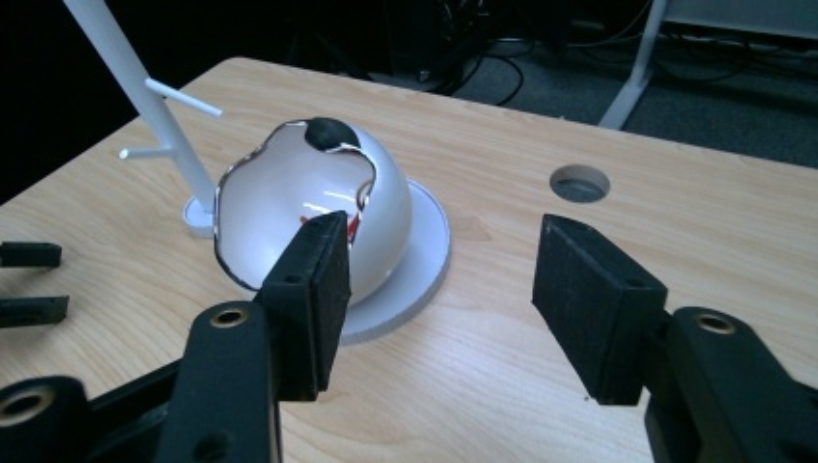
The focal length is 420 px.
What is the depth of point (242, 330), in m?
0.066
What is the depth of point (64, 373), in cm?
30.7
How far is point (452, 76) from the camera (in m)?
1.673
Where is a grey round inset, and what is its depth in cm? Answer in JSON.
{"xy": [581, 184], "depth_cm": 37.6}
